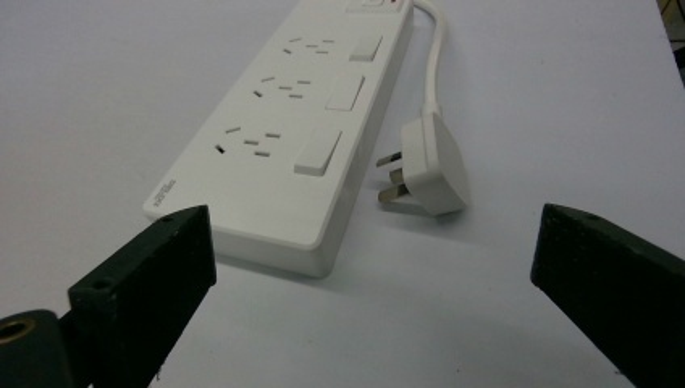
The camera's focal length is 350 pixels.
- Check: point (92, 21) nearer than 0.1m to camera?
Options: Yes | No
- No
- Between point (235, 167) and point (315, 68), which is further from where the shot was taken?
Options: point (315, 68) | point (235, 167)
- point (315, 68)
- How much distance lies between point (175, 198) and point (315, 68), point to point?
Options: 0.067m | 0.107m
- 0.107m
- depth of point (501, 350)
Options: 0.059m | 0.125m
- 0.125m
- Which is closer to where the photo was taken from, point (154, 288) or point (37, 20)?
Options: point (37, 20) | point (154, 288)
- point (154, 288)
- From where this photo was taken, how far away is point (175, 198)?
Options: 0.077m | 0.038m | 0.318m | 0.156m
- 0.156m
